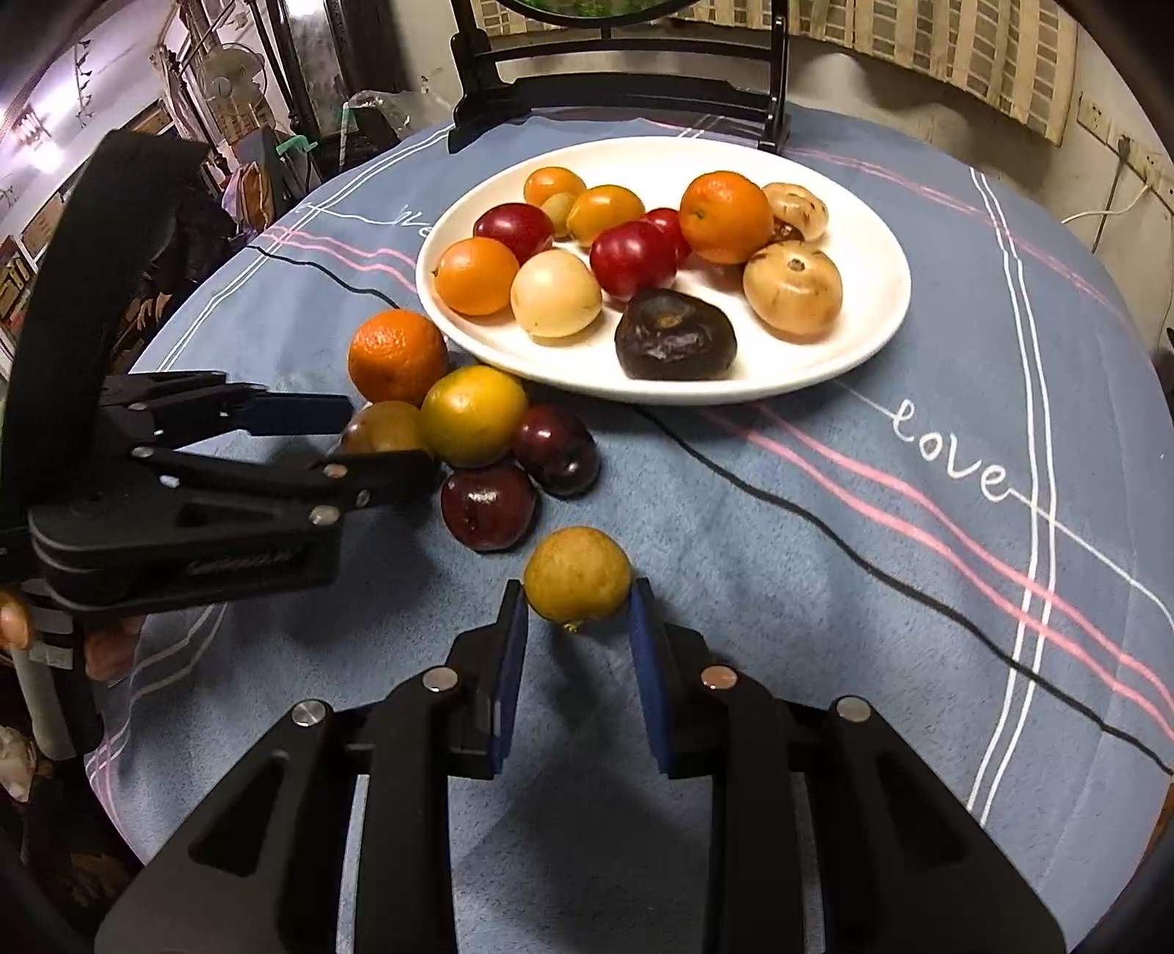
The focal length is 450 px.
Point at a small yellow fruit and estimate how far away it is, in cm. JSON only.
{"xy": [578, 573], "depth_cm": 11.0}
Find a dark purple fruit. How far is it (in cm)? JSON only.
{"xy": [676, 335], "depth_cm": 15.2}
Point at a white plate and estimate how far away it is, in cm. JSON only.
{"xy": [874, 323], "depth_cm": 14.9}
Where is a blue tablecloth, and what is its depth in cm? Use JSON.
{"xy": [844, 558], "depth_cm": 13.2}
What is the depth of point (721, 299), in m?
0.19
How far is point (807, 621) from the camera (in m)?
0.12
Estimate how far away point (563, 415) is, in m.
0.15
